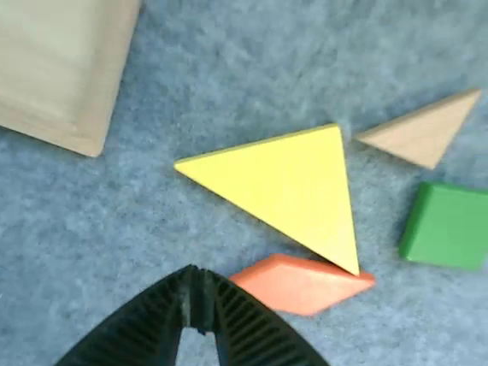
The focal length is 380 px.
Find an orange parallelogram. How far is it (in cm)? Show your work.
Position in the image: (300, 285)
Endpoints: (235, 274), (352, 296)
Size in the image = √((352 − 235)² + (296 − 274)²) = 119 px
Actual size ≈ 5.5 cm
Depth = focal length × actual size ÷ size in the image = 380 × 5.5 ÷ 119 = 17.6 cm
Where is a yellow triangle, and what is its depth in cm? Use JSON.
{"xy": [287, 192], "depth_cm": 16.0}
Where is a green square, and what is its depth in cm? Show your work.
Position in the image: (447, 226)
Endpoints: (440, 265), (453, 185)
Size in the image = √((453 − 440)² + (265 − 185)²) = 81 px
Actual size ≈ 3.6 cm
Depth = focal length × actual size ÷ size in the image = 380 × 3.6 ÷ 81 = 16.9 cm
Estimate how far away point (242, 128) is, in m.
0.160
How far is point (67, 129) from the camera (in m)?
0.153
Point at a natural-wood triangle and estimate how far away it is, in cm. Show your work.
Position in the image: (421, 132)
Endpoints: (416, 110), (437, 163)
Size in the image = √((437 − 416)² + (163 − 110)²) = 57 px
Actual size ≈ 2.3 cm
Depth = focal length × actual size ÷ size in the image = 380 × 2.3 ÷ 57 = 15.3 cm
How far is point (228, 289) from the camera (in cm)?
11.3
